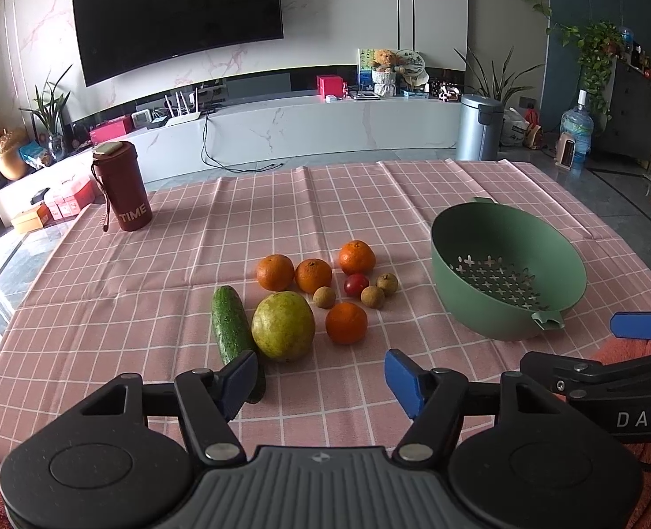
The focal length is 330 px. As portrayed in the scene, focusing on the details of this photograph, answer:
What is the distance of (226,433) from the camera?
0.066 meters

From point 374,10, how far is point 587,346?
6.489 ft

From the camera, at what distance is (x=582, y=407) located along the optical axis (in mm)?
92

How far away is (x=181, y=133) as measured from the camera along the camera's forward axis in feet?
5.121

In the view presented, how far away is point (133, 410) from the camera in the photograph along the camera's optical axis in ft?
0.221

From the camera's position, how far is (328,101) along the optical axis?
1.622 m

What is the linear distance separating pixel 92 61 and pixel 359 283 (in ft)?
6.622

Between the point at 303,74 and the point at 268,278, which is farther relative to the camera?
the point at 303,74

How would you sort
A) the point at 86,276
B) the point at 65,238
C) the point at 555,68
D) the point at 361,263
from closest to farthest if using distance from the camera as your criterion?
the point at 361,263 < the point at 86,276 < the point at 65,238 < the point at 555,68

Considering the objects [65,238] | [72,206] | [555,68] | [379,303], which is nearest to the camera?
[379,303]

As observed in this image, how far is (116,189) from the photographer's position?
0.469 meters

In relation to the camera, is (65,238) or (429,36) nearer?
(65,238)

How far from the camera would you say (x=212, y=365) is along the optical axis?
1.031 feet

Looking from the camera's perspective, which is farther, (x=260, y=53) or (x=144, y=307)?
(x=260, y=53)

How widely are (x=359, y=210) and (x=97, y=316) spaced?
434 millimetres

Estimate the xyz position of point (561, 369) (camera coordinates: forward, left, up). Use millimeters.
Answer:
(116, -109, -47)

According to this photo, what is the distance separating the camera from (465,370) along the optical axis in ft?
0.967

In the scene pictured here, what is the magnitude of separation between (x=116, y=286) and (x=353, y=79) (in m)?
1.862

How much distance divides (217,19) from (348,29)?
2.417 feet

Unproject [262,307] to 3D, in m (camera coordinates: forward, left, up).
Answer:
(0.302, 0.059, -0.040)

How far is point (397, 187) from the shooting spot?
59.1 cm

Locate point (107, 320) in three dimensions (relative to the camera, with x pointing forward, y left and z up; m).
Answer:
(0.362, 0.288, -0.072)

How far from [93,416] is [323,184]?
586 millimetres
